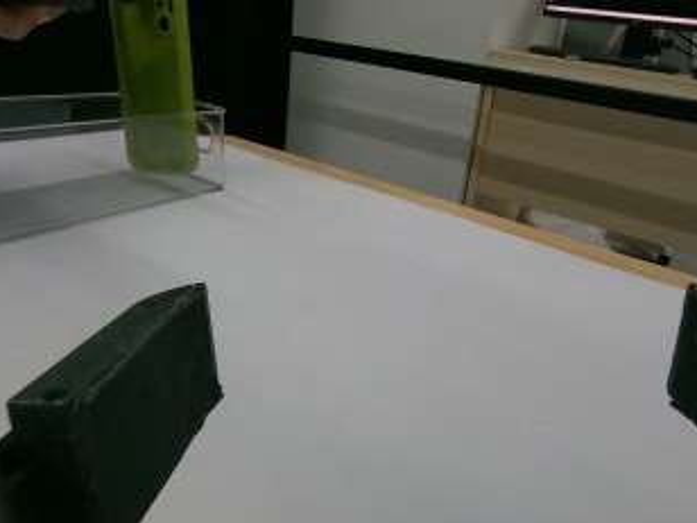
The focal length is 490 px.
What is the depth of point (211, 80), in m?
1.501
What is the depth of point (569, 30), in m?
1.953
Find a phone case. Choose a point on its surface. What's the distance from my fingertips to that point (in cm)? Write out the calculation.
Where the fingertips would meet: at (436, 300), depth ~ 11.2 cm
Phone case: at (150, 84), depth ~ 43.8 cm
Ahead = object depth - fingertip depth = 43.8 - 11.2 = 32.6 cm
Right of the fingertips ~ -23.0 cm
Down from the fingertips ~ -17.3 cm
Distance = sqrt(ahead**2 + right**2 + down**2) = sqrt(32.6**2 + (-23.0)**2 + (-17.3)**2) = 43.5 cm
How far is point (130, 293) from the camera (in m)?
0.290
